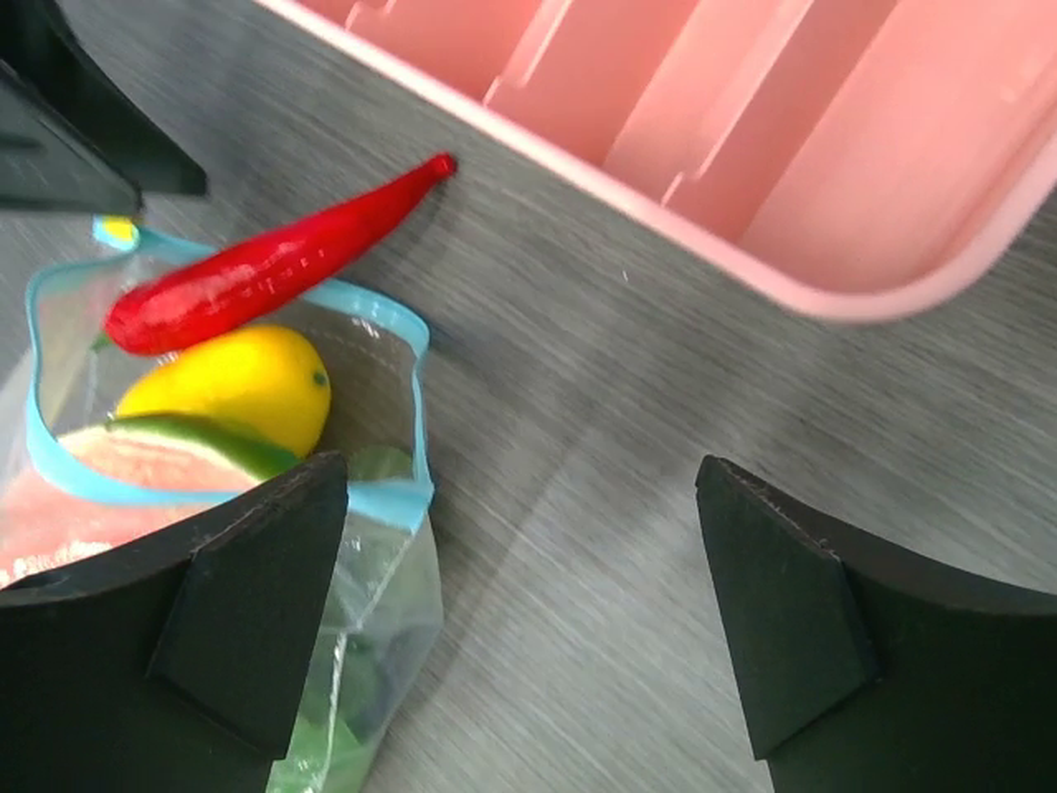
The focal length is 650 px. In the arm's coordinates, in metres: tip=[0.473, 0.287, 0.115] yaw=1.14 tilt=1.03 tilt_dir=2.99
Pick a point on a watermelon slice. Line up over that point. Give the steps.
Watermelon slice: pixel (170, 453)
Going straight down, the gripper lands at: (630, 469)
Gap right in the image: about -0.121 m
Gap up in the image: about 0.005 m
Image right, in the arm's axes = (cos(yaw), sin(yaw)) = (cos(1.14), sin(1.14)) = (0.418, 0.909)
Image up, in the arm's axes = (-sin(yaw), cos(yaw)) = (-0.909, 0.418)
Move = gap right * image right + gap up * image up = -0.121 * (0.418, 0.909) + 0.005 * (-0.909, 0.418) = (-0.055, -0.108) m
Target = tip + move = (0.473, 0.287) + (-0.055, -0.108) = (0.418, 0.179) m
Distance to move = sqrt((-0.055)^2 + (-0.108)^2) = 0.121 m
Lined up to begin with (within 0.02 m)? 0.121 >= 0.02, so no
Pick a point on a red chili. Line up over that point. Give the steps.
Red chili: pixel (200, 301)
Going straight down, the gripper lands at: (630, 469)
Gap right in the image: about -0.149 m
Gap up in the image: about 0.063 m
Image right, in the arm's axes = (cos(yaw), sin(yaw)) = (cos(1.14), sin(1.14)) = (0.418, 0.909)
Image up, in the arm's axes = (-sin(yaw), cos(yaw)) = (-0.909, 0.418)
Move = gap right * image right + gap up * image up = -0.149 * (0.418, 0.909) + 0.063 * (-0.909, 0.418) = (-0.120, -0.109) m
Target = tip + move = (0.473, 0.287) + (-0.120, -0.109) = (0.353, 0.178) m
Distance to move = sqrt((-0.120)^2 + (-0.109)^2) = 0.162 m
Lined up to begin with (within 0.02 m)? 0.162 >= 0.02, so no
